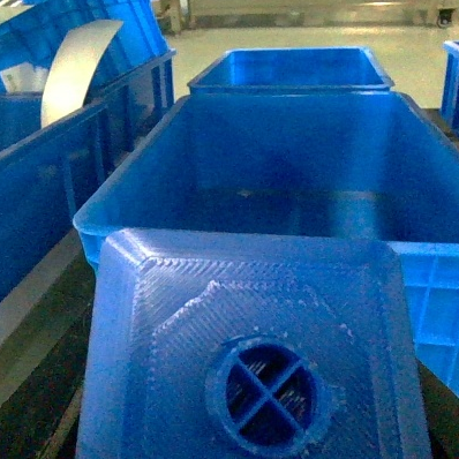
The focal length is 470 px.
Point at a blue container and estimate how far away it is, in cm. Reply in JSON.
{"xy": [240, 346], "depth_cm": 6.1}
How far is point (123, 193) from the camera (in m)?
0.443
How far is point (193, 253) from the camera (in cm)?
6.6
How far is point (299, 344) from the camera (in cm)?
6.1
